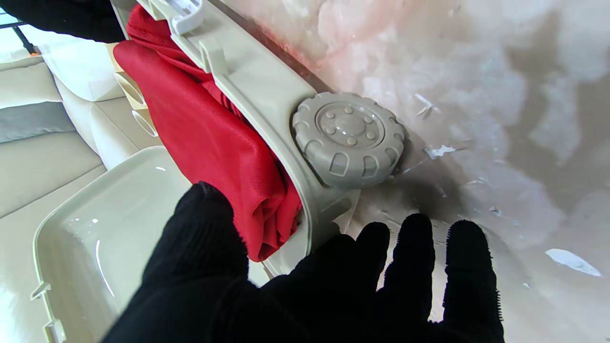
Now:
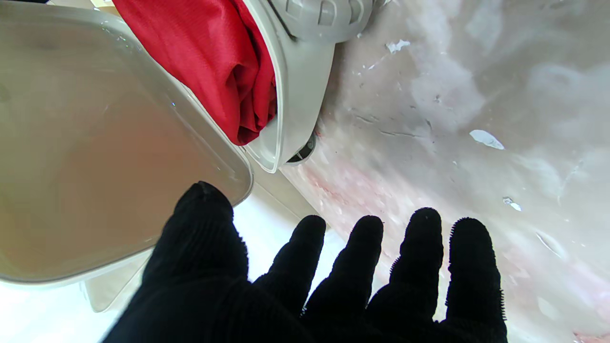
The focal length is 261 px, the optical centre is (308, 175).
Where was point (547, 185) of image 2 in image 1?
out of view
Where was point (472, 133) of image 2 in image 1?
[549, 252]
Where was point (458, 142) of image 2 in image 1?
[528, 260]
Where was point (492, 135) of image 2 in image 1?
[580, 257]
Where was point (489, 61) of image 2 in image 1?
[566, 172]
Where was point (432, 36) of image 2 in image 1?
[484, 144]
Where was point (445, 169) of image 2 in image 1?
[513, 292]
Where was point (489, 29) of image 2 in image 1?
[562, 139]
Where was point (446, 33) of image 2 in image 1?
[502, 141]
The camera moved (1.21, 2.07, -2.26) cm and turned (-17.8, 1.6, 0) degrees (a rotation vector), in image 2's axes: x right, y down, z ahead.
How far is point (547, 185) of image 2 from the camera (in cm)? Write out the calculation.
Match in image 1: out of view, so can't triangulate
Depth by eye ≈ 12.8 cm
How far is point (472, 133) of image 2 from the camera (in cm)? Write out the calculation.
Match in image 1: (549, 252)
Lens distortion: small
Without the rotation = (549, 252) rotated by (17.8, -1.6, 0) degrees = (527, 168)
Shift in x = 527 - 472 = 55 px
Pixels from centre = 527 - 308 = 219 px
Depth = (focal length × move right - pixels from centre × move ahead) / shift = (261 × 1.21 - 219 × (-2.26)) / 55 = (315.81 - (-494.94)) / 55 = 810.75 / 55 = 14.7 cm
